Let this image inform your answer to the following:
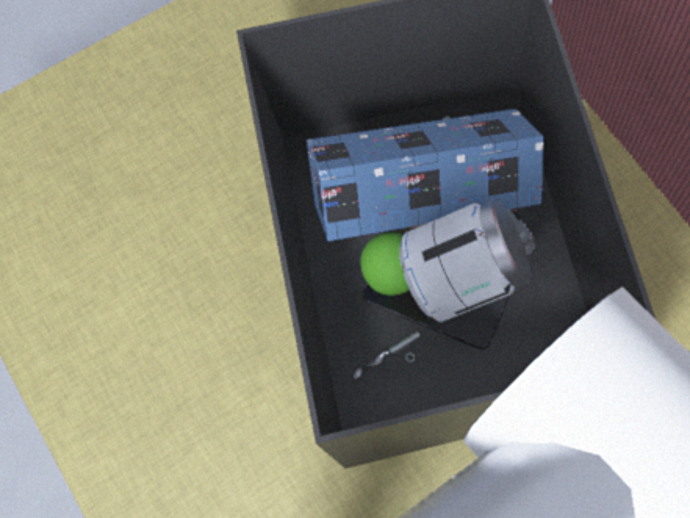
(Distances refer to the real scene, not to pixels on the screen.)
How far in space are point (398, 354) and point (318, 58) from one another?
326mm

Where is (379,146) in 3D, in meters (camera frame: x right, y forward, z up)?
(0.032, 0.798, 0.104)

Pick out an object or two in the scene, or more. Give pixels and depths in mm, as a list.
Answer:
- jar (463,260): 737 mm

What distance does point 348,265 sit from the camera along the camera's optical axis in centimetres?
97.8

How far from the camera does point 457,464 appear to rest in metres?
0.90

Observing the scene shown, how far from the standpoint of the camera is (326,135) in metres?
1.03

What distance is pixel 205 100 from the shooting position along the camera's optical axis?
3.510 feet

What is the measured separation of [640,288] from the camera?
28.02 inches

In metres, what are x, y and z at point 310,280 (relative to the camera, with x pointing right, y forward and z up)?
(-0.037, 0.961, -0.024)

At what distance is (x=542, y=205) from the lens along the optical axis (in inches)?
38.40

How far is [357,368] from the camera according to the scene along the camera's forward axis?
0.93 meters

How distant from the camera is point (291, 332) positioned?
963 mm
